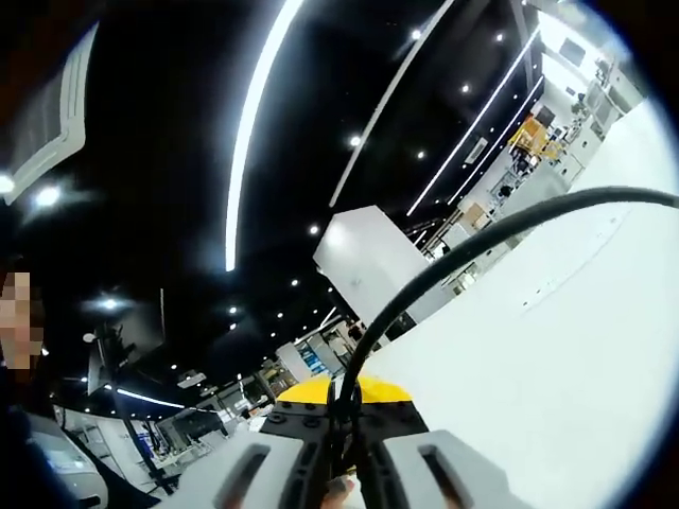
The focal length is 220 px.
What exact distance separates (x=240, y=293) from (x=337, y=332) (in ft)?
7.127

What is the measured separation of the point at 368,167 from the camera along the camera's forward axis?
330.6cm

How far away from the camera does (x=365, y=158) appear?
10.201ft

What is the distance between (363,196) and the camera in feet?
12.743

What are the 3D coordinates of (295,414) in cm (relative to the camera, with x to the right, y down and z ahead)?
(-1.9, 5.7, 7.3)

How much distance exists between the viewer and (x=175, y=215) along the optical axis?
1880 mm

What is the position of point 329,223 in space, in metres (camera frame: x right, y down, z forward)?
(-0.225, -0.782, 3.730)

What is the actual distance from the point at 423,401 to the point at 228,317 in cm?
426.6

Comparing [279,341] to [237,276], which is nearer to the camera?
[237,276]

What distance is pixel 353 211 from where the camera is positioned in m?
3.442

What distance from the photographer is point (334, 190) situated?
3.364 metres

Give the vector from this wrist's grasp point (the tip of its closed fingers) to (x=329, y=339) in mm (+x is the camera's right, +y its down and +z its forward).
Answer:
(-303, 1485, 4607)

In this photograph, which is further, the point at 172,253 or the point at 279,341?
the point at 279,341

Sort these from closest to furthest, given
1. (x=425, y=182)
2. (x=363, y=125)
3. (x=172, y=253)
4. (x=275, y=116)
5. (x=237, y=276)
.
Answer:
(x=275, y=116), (x=172, y=253), (x=363, y=125), (x=237, y=276), (x=425, y=182)

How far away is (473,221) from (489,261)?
767 mm

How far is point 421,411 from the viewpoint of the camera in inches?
11.12

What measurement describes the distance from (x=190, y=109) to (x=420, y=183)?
467.2cm

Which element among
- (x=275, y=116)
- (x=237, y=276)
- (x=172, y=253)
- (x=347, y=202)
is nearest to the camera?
(x=275, y=116)

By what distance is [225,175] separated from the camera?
197.9cm

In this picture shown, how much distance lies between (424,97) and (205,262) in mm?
4076

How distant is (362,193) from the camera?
12.420ft

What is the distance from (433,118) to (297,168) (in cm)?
260.0

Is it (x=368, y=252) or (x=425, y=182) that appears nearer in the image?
(x=368, y=252)

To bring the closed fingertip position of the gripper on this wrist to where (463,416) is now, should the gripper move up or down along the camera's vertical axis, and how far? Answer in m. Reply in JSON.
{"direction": "down", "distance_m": 0.119}

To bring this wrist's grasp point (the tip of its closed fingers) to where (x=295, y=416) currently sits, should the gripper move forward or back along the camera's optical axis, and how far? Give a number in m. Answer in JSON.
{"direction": "back", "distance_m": 0.056}

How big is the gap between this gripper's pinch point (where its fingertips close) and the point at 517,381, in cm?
19.7

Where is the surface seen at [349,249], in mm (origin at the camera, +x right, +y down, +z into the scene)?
(98, -285, 3224)
